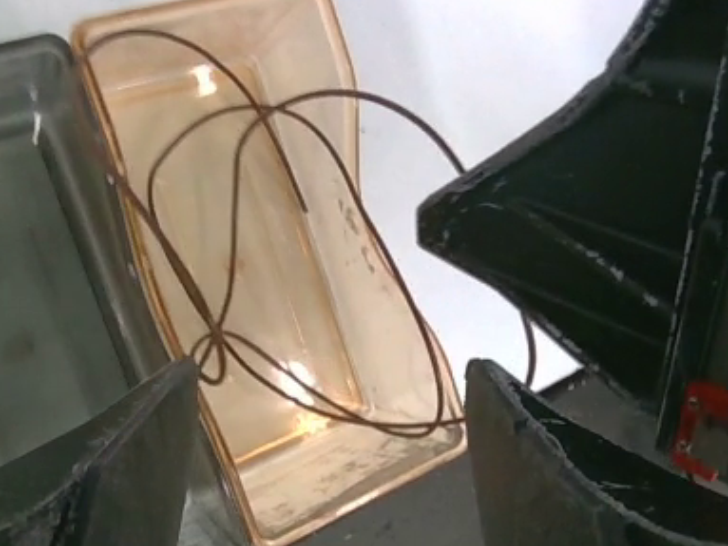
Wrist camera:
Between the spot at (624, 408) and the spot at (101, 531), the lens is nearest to the spot at (101, 531).
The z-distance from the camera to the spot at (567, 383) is 13.7 inches.
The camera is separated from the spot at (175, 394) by 5.0 inches.
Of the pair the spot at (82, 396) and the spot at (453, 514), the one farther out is the spot at (453, 514).
